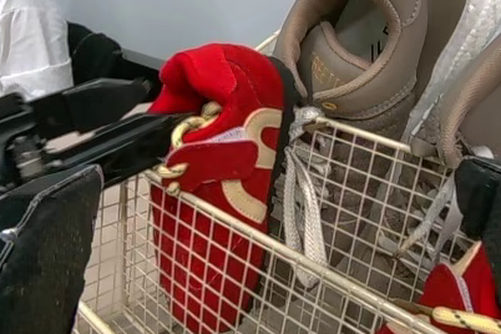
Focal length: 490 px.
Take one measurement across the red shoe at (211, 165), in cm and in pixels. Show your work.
True size ~ 15.4 cm
Opposite edges: (180, 321), (235, 45)
Apparent size = sqrt((235 - 180)**2 + (321 - 45)**2) = 281 px
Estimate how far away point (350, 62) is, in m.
0.25
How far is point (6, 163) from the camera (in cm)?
21.0
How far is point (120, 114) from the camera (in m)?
0.26
